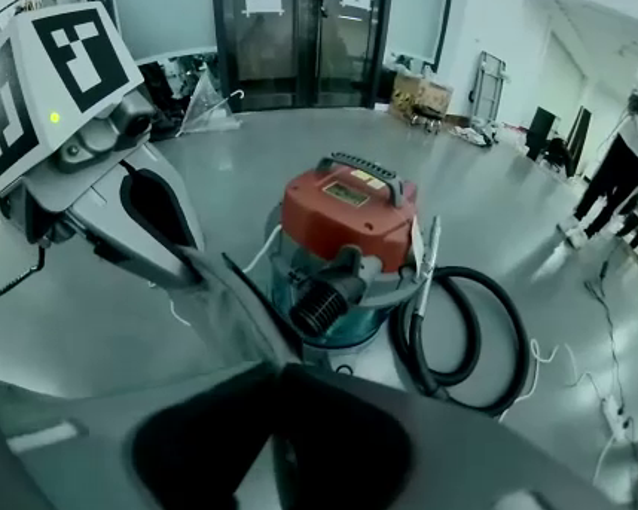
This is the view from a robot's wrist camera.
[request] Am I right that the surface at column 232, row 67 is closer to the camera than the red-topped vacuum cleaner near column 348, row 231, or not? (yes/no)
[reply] No.
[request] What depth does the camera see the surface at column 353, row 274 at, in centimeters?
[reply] Roughly 28 centimeters.
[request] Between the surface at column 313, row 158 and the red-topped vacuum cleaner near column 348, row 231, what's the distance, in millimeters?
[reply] The distance is about 1198 millimeters.
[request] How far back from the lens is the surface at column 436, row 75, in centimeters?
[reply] That's 227 centimeters.
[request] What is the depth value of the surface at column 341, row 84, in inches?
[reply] Looks like 83 inches.
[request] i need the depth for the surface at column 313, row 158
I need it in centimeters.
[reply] Estimated at 133 centimeters.
